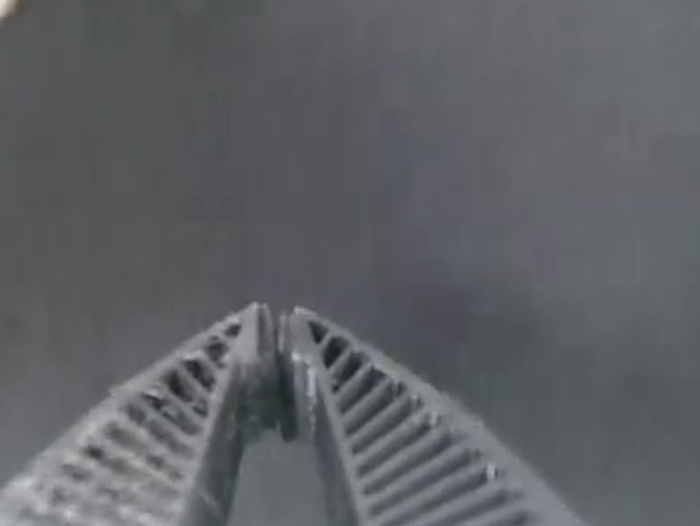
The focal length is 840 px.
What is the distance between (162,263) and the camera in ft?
0.569

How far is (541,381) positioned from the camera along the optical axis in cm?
16.7

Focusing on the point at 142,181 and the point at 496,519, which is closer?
the point at 496,519

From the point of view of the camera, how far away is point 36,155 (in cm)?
18.1

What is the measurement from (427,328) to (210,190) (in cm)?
5.4

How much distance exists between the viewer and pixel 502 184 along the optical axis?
0.179 meters

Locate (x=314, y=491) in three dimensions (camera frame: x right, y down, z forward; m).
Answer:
(-0.007, 0.042, 0.160)

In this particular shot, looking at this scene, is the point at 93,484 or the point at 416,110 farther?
the point at 416,110

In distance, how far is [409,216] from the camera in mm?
177

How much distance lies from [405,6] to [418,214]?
0.052 meters

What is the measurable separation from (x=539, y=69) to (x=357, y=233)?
5.7cm

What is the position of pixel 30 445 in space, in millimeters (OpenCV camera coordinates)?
(-60, 34, 162)

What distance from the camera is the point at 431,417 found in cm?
10.5

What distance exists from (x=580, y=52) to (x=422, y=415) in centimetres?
11.6

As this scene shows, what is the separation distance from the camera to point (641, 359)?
0.553 feet

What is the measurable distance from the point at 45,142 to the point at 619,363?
129 mm

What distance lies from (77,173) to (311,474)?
0.080 metres

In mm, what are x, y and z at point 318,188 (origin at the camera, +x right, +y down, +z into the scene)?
(-7, -16, 179)

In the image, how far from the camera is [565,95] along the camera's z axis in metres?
0.186

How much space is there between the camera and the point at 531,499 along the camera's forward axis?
3.63 inches

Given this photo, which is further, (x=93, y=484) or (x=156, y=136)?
(x=156, y=136)
